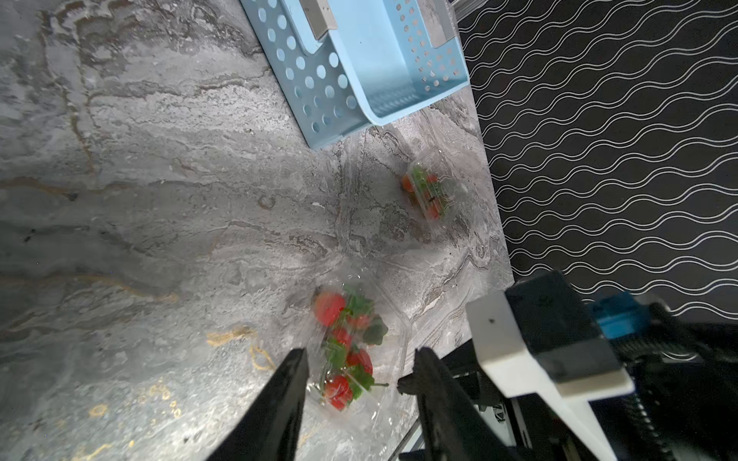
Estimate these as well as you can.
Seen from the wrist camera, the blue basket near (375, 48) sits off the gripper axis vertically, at 12.4 centimeters up.
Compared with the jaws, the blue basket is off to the right.
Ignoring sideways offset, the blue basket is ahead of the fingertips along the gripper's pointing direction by 36.1 centimeters.
